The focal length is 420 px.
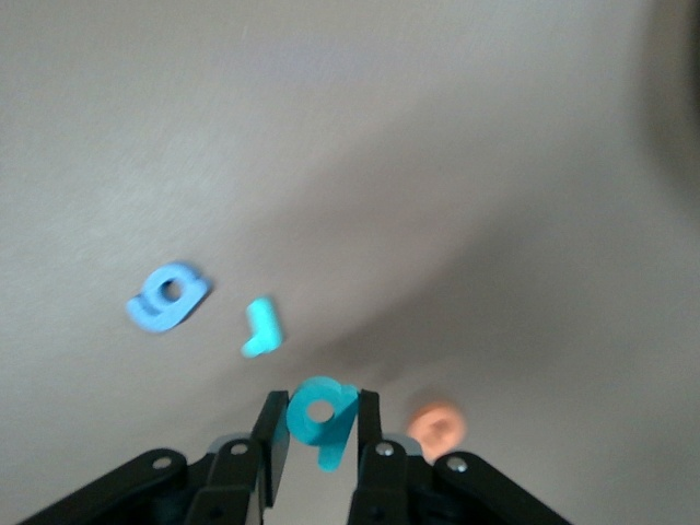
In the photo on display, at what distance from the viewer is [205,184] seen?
0.637ft

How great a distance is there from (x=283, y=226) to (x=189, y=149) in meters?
0.055

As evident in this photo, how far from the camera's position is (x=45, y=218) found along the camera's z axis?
19.1 cm

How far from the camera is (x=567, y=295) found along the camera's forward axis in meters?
0.218

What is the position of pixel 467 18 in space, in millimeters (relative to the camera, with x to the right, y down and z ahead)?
(53, -113, 193)

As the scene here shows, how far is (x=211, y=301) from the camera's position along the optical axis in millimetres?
202

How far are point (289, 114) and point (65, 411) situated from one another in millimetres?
179

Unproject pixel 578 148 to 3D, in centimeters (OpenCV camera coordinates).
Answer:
(11.0, -5.7, 20.6)

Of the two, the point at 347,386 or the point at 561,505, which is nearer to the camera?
the point at 347,386

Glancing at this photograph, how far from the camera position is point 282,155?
0.195 meters

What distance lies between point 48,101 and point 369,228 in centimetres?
15.3

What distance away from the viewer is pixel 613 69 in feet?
0.660

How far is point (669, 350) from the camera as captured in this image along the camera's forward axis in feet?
0.746

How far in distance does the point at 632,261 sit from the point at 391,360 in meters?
0.135

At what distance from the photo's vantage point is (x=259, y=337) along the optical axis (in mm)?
198

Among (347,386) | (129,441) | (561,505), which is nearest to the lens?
(347,386)

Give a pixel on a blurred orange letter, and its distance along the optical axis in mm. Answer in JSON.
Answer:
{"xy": [438, 427], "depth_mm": 217}

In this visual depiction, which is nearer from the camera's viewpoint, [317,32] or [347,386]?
[347,386]
